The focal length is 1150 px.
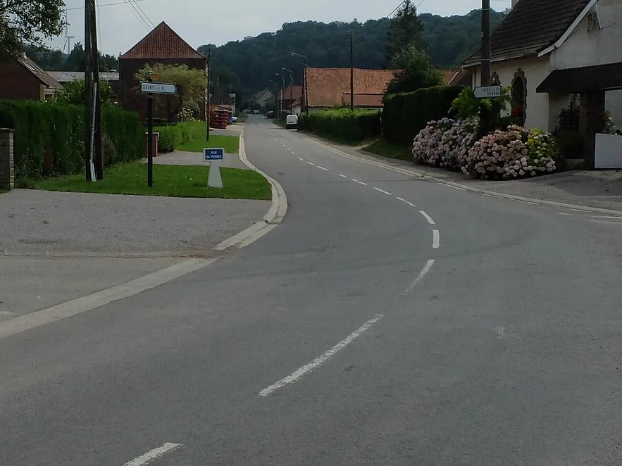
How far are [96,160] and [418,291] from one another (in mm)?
21728

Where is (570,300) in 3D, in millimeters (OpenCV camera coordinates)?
(2982, 779, 13245)

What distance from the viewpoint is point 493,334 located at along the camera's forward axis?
11152mm

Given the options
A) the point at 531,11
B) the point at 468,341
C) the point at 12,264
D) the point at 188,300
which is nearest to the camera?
the point at 468,341

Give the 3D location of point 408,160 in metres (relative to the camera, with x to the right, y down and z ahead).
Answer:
(4.58, -3.38, 53.91)

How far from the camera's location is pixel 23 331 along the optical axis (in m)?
11.5

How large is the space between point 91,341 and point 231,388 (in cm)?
251

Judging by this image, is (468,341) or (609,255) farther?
(609,255)

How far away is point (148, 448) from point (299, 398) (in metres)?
1.66

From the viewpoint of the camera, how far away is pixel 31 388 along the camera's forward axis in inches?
350

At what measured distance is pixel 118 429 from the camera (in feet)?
25.1

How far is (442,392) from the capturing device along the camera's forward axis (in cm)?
878

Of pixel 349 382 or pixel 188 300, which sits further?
pixel 188 300

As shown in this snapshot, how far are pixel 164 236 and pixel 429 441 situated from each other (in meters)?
13.2

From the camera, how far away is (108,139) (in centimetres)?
3966

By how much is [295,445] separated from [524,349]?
148 inches

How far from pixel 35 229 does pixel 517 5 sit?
38964 millimetres

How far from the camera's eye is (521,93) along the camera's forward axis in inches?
1909

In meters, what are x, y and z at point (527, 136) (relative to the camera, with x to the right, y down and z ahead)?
(7.80, -3.48, 41.42)

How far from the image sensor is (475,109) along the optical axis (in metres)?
45.2

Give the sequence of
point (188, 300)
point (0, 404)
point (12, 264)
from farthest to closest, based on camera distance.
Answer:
point (12, 264), point (188, 300), point (0, 404)

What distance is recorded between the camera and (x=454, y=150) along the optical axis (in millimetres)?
45528

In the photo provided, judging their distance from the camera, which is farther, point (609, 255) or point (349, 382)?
point (609, 255)
